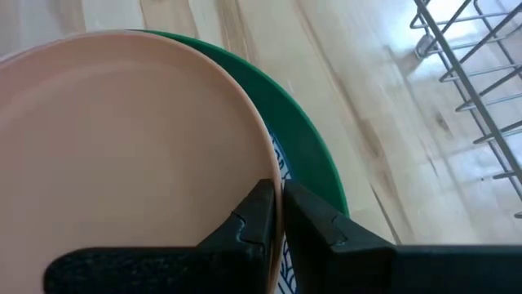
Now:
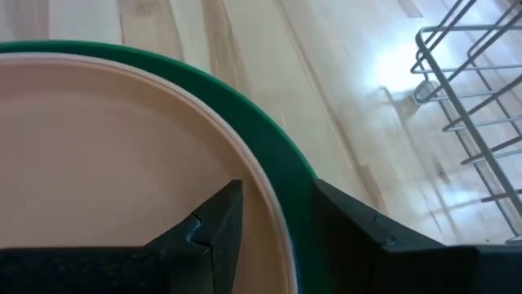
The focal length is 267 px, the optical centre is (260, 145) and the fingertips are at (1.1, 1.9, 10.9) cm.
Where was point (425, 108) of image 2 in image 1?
[427, 61]
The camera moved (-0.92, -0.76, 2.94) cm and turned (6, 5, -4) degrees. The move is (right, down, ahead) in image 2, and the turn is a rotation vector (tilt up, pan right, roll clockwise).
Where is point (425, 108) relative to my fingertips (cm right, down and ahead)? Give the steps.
Same point in image 1: (427, 61)
Lens distortion: small
Without the rotation = (427, 61) rotated by (-6, -5, 4) degrees = (397, 104)
Shift in x = 397 - 425 = -28 px
Pixels from centre = 397 - 260 = 137 px
Depth = (focal length × move right - pixels from centre × move ahead) / shift = (267 × (-0.92) - 137 × 2.94) / (-28) = (-245.64 - 402.78) / (-28) = -648.42 / (-28) = 23.2 cm
Right of the camera ≈ 14.5 cm
Down from the camera ≈ -3.3 cm
From the fingertips = (right, down, depth) - fingertips = (14.5, -3.3, 23.2) - (1.1, 1.9, 10.9) = (13.4, -5.2, 12.3) cm
Between the fingers? no
